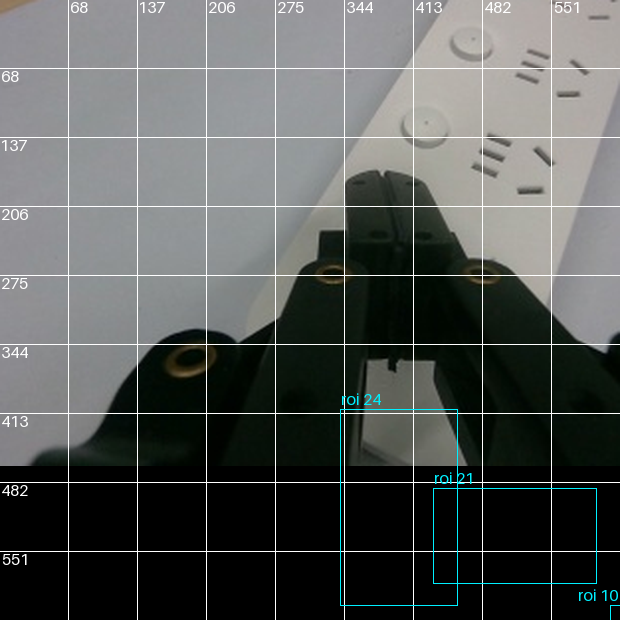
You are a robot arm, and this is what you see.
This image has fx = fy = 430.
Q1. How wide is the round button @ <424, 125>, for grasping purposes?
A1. about 0.015 metres

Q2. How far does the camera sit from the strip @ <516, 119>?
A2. about 0.138 metres

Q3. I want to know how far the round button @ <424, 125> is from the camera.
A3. about 0.135 metres

